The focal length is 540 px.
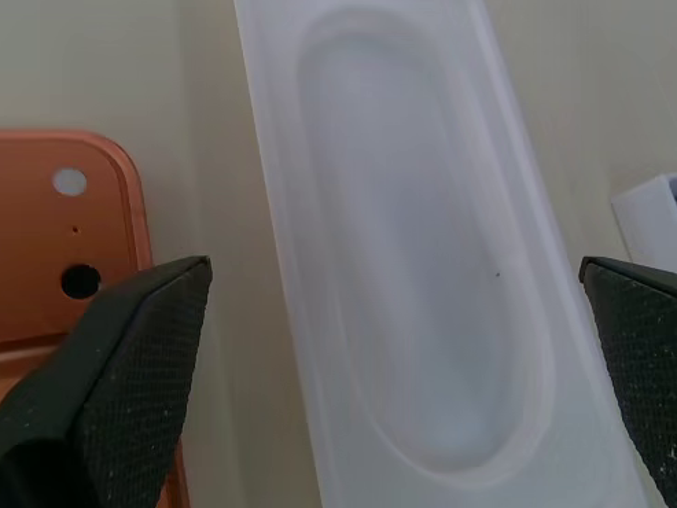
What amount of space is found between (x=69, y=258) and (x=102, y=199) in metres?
0.01

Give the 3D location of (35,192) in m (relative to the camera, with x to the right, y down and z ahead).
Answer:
(-0.058, -0.012, 0.104)

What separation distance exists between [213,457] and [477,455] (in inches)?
2.80

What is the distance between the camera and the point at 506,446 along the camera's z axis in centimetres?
15.0

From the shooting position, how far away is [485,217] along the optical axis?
0.17 metres

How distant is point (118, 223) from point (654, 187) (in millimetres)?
174

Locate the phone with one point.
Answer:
[6, 240]

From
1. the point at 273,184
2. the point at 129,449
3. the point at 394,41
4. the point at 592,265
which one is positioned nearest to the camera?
the point at 129,449

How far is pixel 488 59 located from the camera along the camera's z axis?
0.19 m

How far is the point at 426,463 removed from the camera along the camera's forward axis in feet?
0.45

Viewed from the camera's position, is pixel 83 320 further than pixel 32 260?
No

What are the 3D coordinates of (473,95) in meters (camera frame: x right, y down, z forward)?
(0.047, -0.055, 0.184)

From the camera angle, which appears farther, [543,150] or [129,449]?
[543,150]

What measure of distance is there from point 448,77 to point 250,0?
7.0 cm

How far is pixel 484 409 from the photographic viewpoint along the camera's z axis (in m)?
0.15

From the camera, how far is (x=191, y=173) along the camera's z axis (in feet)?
0.43

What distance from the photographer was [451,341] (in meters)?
0.15

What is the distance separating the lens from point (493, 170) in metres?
0.18
